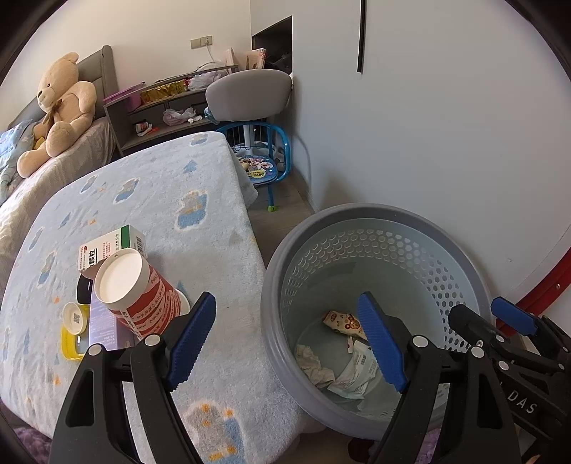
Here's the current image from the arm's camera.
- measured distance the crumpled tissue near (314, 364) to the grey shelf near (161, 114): 162.2 centimetres
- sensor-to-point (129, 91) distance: 91.4 centimetres
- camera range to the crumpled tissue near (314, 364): 32.1 centimetres
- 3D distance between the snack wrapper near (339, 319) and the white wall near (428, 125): 39.3 centimetres
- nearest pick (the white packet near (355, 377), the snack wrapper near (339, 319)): the white packet
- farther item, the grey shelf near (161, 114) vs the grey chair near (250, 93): the grey shelf
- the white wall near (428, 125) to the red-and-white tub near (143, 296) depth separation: 14.1 centimetres
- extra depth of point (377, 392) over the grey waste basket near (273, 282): 12.1 centimetres
